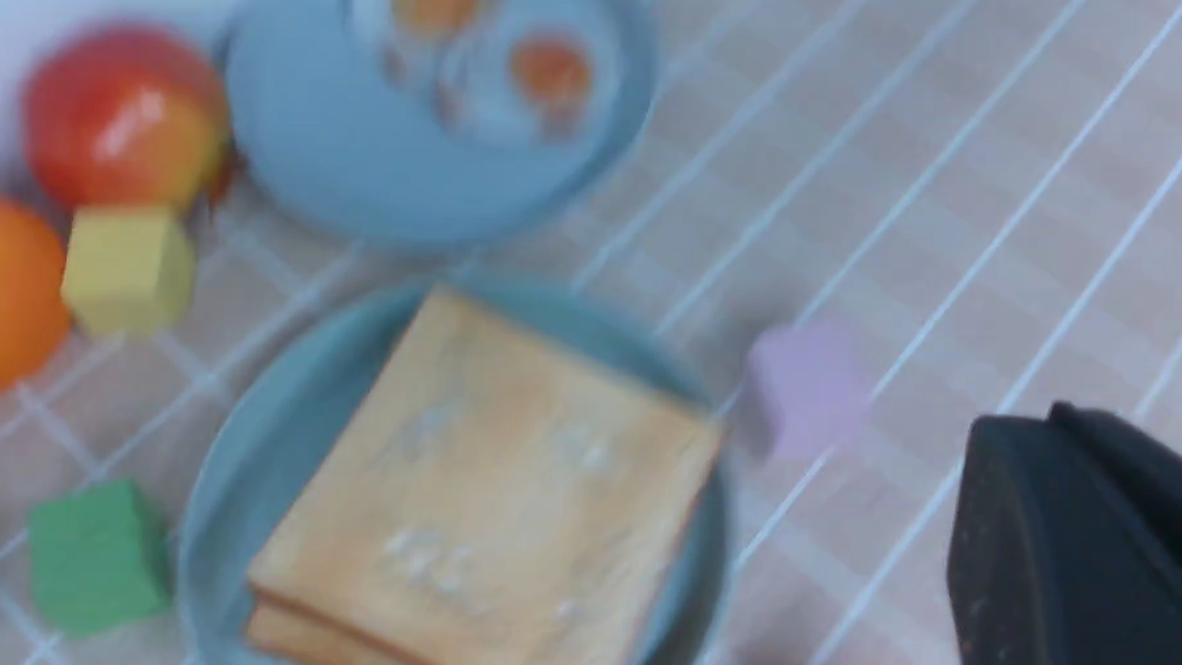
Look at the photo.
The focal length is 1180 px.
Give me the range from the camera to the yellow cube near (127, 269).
Somewhere near 43.6 centimeters.
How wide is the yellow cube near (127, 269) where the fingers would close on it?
roughly 5.1 centimeters
